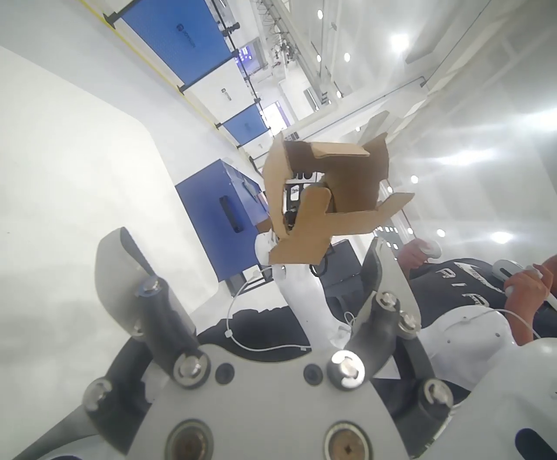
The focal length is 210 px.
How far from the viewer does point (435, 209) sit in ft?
19.60

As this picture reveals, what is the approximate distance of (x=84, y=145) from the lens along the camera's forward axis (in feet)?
1.34

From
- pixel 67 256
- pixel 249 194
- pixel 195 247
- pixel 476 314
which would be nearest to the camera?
pixel 67 256

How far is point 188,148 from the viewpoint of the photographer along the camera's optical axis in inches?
109.86

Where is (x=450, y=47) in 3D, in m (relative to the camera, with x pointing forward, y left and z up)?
(4.148, -4.032, 4.084)

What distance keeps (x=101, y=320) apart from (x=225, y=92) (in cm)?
466.1

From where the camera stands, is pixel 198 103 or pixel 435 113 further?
pixel 435 113

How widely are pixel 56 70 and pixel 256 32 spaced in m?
5.46

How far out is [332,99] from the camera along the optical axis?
598.9 cm

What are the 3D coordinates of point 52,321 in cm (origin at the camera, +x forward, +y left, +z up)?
(24.0, 27.4, -11.5)

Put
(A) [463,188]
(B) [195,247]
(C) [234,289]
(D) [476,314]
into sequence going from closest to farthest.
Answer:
(D) [476,314]
(B) [195,247]
(C) [234,289]
(A) [463,188]

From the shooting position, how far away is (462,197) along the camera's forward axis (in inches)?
203.91

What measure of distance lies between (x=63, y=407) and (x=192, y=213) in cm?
60.6

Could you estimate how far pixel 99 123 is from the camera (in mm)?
473

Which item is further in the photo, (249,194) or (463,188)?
(463,188)

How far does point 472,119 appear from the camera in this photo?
453.1 centimetres

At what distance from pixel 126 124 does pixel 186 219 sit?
314mm

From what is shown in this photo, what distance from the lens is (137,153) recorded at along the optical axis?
56.5cm

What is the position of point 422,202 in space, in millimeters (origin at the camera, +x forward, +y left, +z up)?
(6377, -4759, 848)

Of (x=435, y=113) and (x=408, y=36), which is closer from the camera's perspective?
(x=408, y=36)

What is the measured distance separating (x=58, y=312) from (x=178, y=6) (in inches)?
143.62

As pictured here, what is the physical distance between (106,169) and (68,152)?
0.253 feet

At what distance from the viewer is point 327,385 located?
0.06 m
